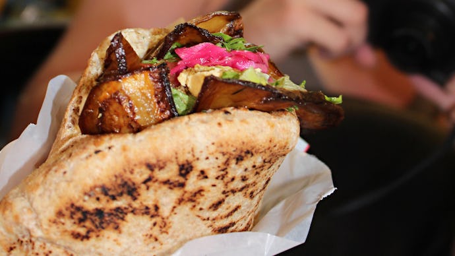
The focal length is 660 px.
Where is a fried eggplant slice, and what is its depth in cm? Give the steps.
Pixel: (269, 101)
Edges: (200, 90), (343, 114)
Size in the image = sqrt((343 - 200)**2 + (114 - 90)**2) = 145 px
Actual size ~ 6.3 cm
Distance from the camera = focal length * actual size / size in the image = 660 * 6.3 / 145 = 28.7 cm
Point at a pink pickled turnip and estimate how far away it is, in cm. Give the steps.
Pixel: (219, 58)
Edges: (175, 53), (268, 60)
Size in the image = sqrt((268 - 175)**2 + (60 - 53)**2) = 93 px
Actual size ~ 4.4 cm
Distance from the camera = focal length * actual size / size in the image = 660 * 4.4 / 93 = 31.2 cm
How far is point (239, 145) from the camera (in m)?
0.281
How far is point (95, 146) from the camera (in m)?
0.272
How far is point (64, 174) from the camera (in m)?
0.272
